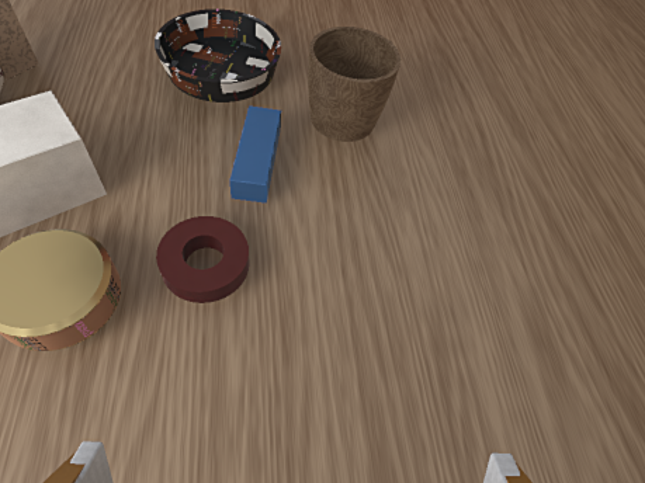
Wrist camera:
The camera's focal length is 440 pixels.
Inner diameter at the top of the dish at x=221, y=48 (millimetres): 125
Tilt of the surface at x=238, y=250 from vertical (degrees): 90
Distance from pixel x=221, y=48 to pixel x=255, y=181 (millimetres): 233
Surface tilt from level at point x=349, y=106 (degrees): 85
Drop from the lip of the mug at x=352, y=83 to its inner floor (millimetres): 71
